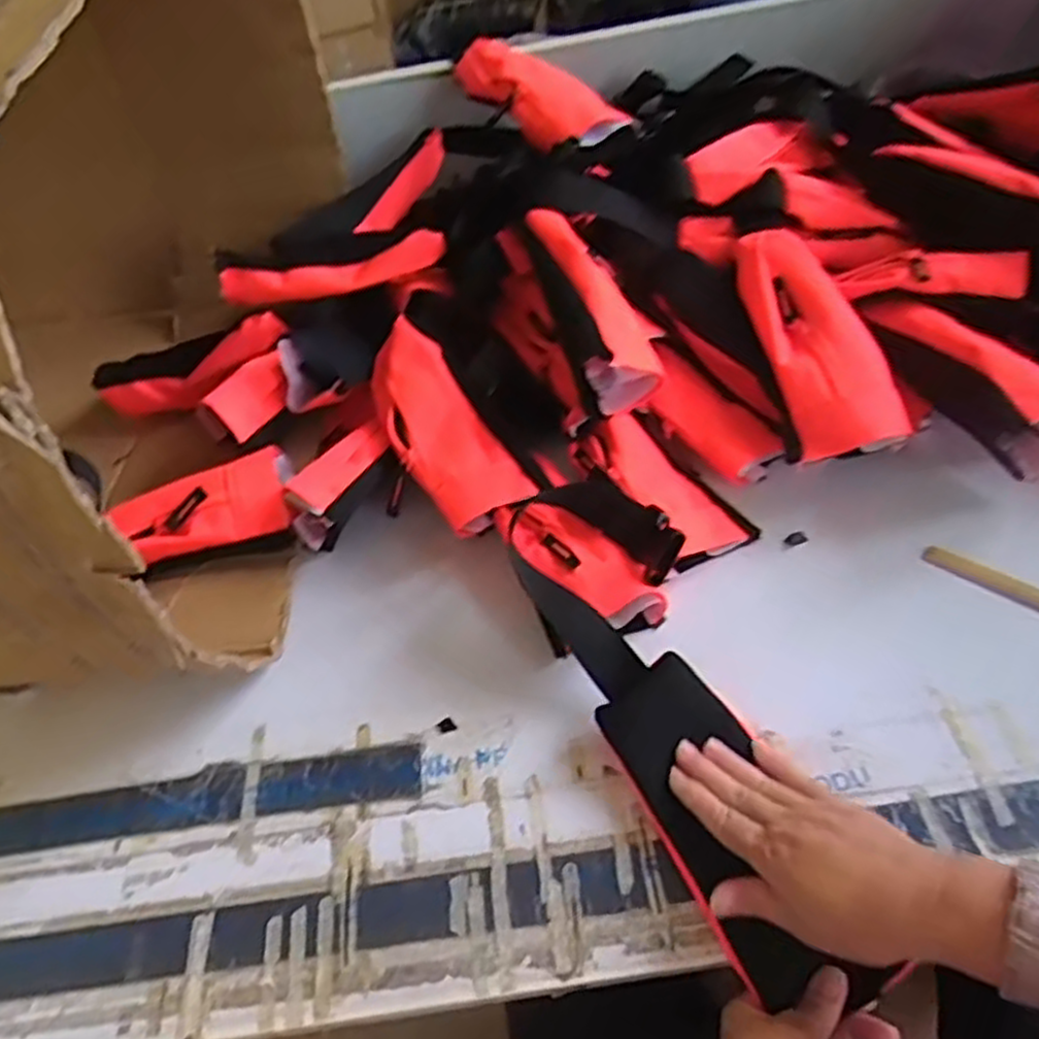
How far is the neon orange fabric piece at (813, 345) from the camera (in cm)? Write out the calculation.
Edge pixels: (778, 229), (859, 449)
True span ≈ 19.8 cm
Span in the image = √((859 − 778)² + (449 − 229)²) = 234 px
Focal length ≈ 780 px
Distance from the camera = focal length × true span ÷ span in the image = 780 × 19.8 ÷ 234 = 66.0 cm
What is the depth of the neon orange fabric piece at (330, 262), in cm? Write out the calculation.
Edge pixels: (217, 278), (446, 249)
True span ≈ 22.1 cm
Span in the image = √((446 − 217)² + (278 − 249)²) = 231 px
Distance from the camera = focal length × true span ÷ span in the image = 780 × 22.1 ÷ 231 = 74.6 cm
